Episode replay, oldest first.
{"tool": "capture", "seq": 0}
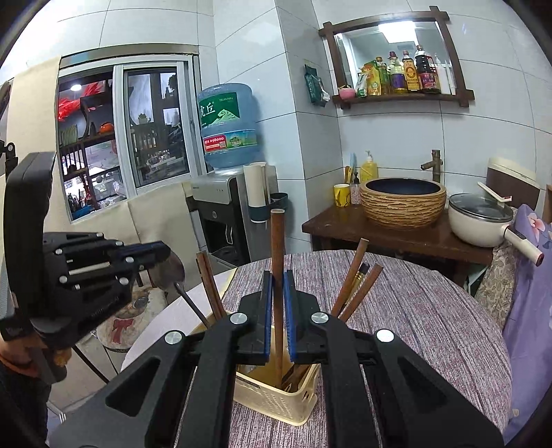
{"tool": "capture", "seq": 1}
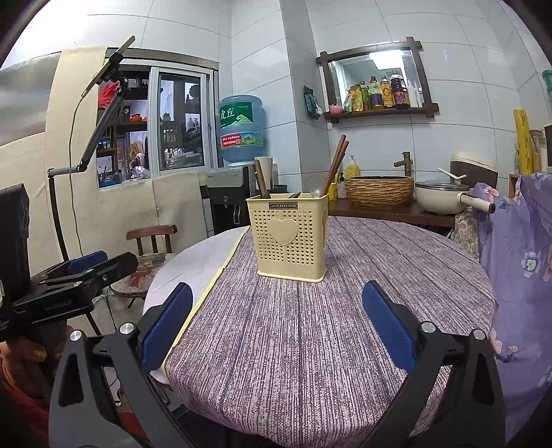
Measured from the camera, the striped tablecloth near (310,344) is 22.2 cm away.
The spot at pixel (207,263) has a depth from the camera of 48.3 cm.
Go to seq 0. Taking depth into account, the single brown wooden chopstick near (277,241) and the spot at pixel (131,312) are 76.2 cm apart.
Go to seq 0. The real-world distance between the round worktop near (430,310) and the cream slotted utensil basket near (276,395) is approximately 37.0 cm.
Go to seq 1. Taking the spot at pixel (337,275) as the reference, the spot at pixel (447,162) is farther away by 52.4 cm.
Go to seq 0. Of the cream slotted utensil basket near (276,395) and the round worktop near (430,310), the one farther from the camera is the round worktop.
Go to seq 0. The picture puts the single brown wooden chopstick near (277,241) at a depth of 11.6 cm.
